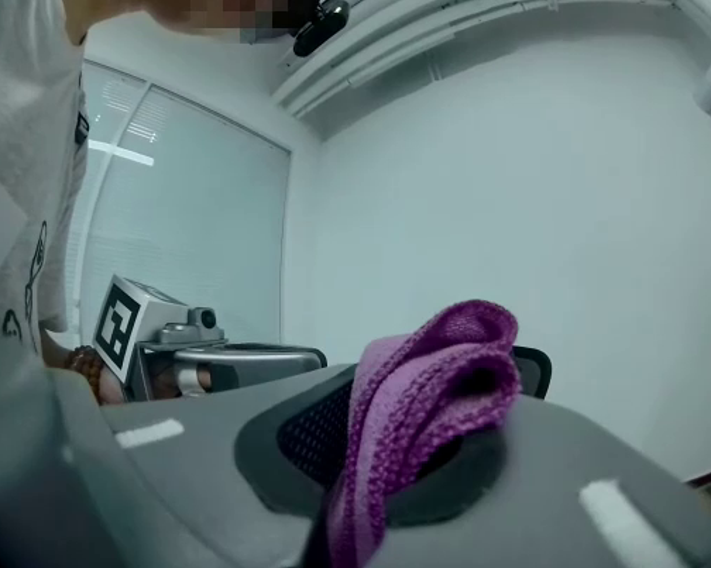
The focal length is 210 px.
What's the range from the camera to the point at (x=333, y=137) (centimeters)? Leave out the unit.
155.1

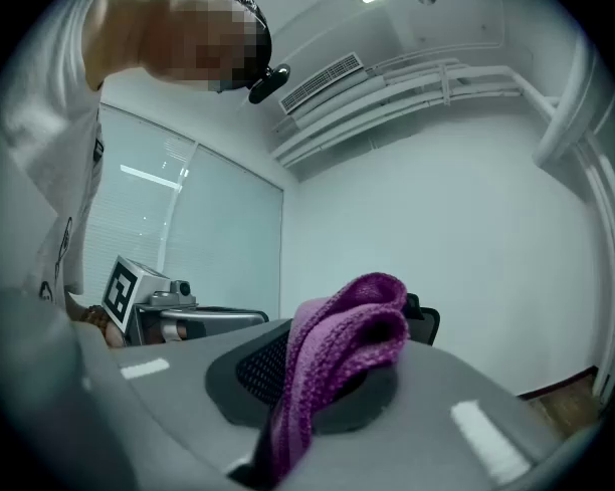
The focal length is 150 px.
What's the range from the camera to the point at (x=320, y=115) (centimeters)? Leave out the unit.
121.6

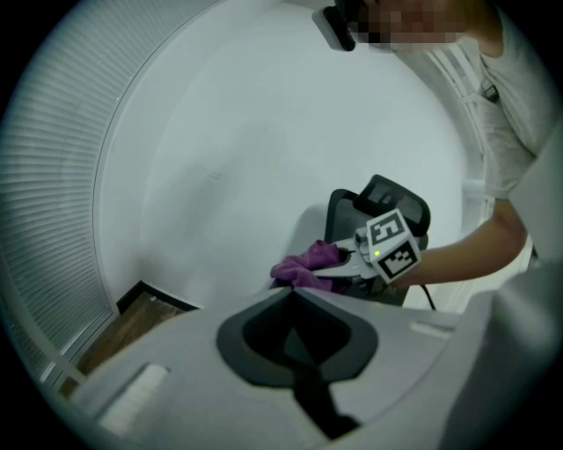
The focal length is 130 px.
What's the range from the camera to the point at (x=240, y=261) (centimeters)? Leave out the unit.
62.7

